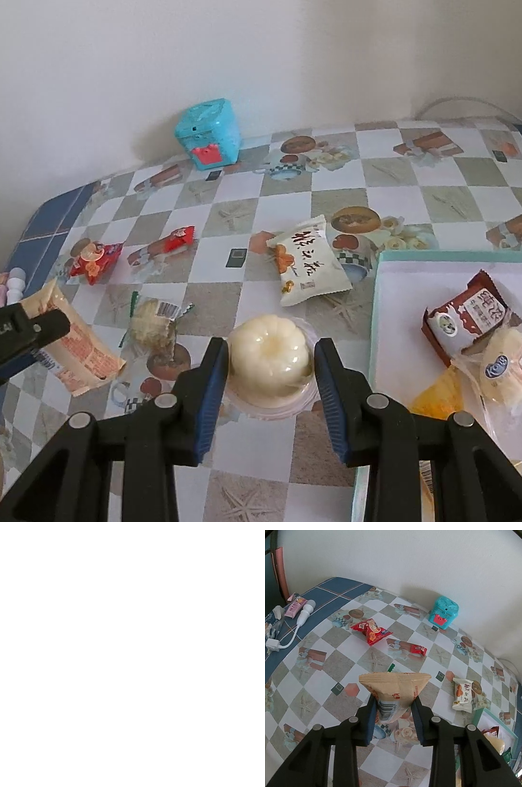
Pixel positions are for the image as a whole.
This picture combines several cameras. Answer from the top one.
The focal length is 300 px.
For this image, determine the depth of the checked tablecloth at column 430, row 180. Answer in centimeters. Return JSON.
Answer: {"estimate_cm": 31.2}
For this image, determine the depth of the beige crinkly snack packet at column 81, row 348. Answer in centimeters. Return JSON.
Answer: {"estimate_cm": 17.9}
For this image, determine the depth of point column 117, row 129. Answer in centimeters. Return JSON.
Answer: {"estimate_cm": 47.6}
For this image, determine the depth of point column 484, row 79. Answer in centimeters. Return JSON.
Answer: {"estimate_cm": 29.5}
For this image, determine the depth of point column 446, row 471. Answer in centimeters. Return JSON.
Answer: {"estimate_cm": 4.8}
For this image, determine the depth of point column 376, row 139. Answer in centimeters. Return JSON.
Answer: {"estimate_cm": 38.0}
